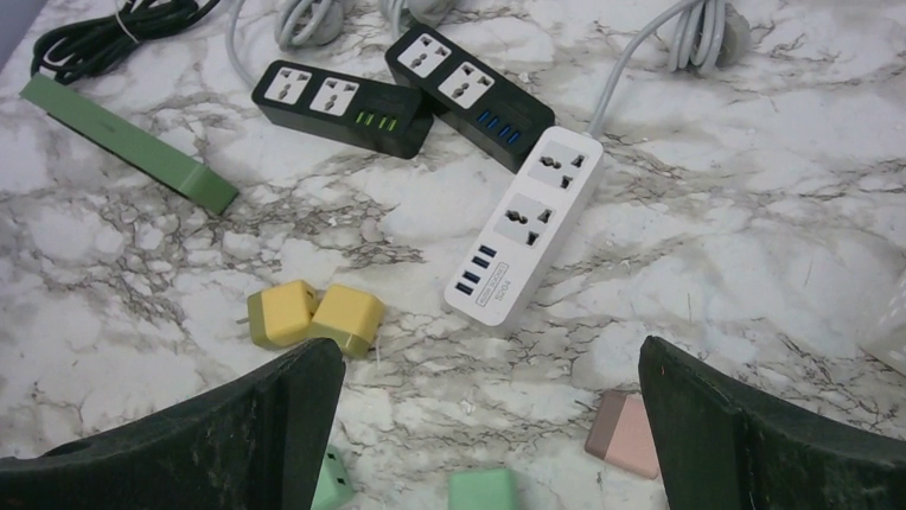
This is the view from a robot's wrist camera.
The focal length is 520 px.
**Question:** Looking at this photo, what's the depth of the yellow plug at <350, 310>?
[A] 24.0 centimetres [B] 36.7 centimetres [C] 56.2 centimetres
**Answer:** B

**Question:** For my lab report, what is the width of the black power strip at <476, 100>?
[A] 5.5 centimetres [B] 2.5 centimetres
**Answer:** A

